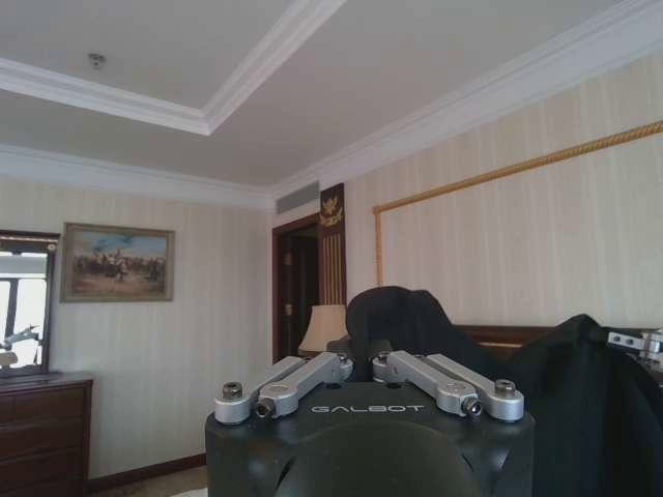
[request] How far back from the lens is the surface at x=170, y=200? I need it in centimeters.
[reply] Around 347.1 centimeters.
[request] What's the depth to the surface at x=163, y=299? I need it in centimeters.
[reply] Around 333.7 centimeters.
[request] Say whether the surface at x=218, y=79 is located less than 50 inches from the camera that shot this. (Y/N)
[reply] N
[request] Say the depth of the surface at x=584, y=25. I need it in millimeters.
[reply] I'd estimate 1733 millimeters.
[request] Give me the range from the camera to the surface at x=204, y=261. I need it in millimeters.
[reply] The camera is 3589 millimeters from the surface at x=204, y=261.
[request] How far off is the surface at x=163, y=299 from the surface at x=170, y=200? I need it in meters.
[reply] They're about 0.845 meters apart.
